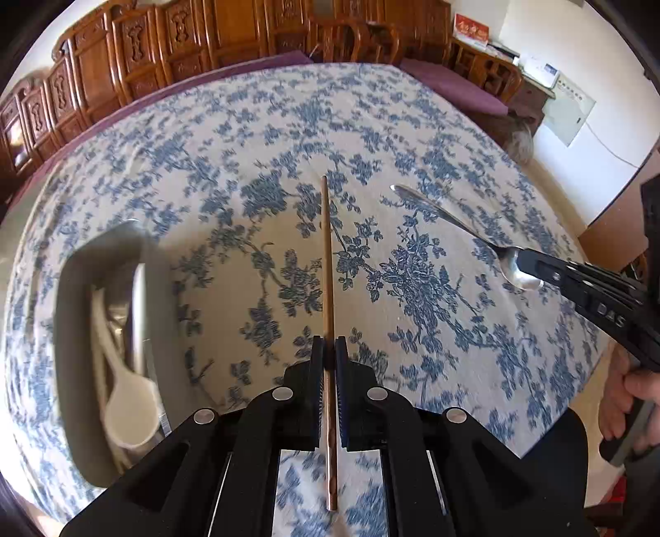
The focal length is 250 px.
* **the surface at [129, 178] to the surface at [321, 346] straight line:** 37.0 cm
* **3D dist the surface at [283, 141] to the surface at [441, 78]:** 96.9 cm
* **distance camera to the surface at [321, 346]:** 11.2 cm
